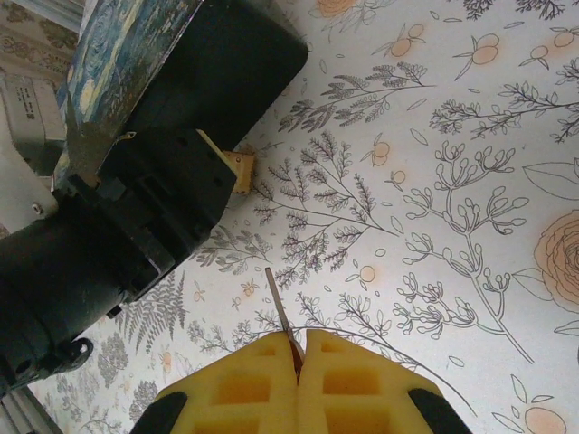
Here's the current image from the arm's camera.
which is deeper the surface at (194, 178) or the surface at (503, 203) The surface at (194, 178).
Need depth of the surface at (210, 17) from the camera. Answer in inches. Approx. 7.5 inches.
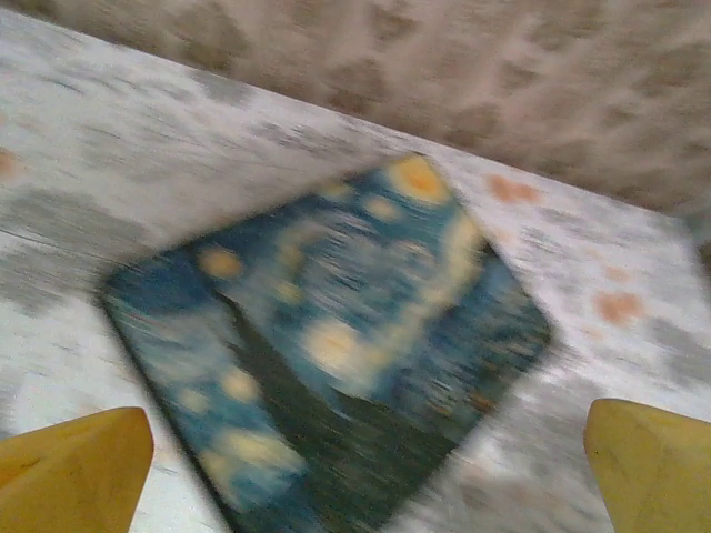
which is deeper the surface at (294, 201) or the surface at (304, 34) The surface at (304, 34).
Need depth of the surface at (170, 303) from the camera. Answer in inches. Approx. 8.2 inches.
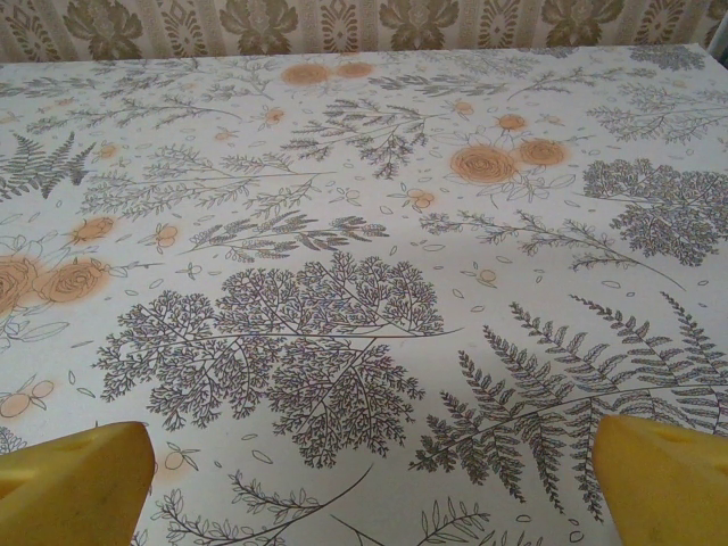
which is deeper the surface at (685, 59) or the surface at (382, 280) The surface at (685, 59).
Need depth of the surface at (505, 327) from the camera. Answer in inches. Approx. 7.9 inches.
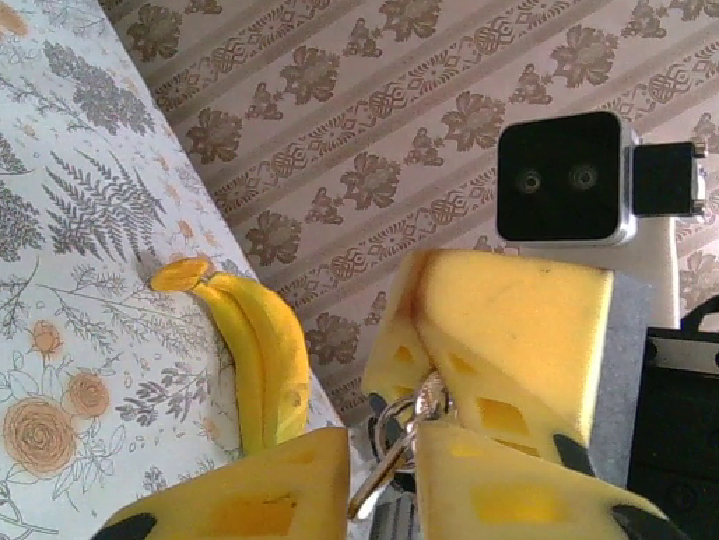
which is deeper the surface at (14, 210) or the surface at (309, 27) The surface at (309, 27).
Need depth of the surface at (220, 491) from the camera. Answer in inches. Approx. 2.8 inches.
